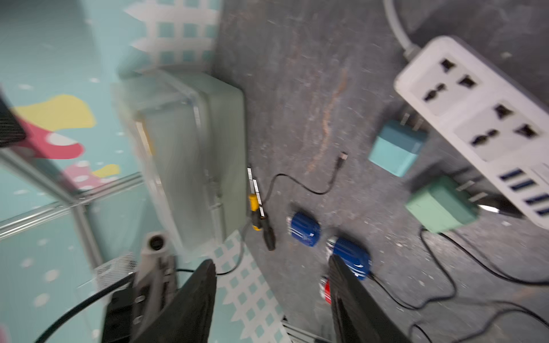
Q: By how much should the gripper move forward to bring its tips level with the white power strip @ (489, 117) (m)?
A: Approximately 0.088 meters.
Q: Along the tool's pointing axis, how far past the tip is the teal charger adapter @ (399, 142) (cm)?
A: I'd say 13.1 centimeters.
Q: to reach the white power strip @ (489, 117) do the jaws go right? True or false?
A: True
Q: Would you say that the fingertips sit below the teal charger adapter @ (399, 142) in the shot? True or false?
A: True.
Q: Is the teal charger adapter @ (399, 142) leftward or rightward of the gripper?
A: I'd say right.
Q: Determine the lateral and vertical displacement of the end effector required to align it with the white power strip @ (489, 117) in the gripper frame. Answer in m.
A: Move the gripper 0.170 meters to the right and 0.053 meters up.
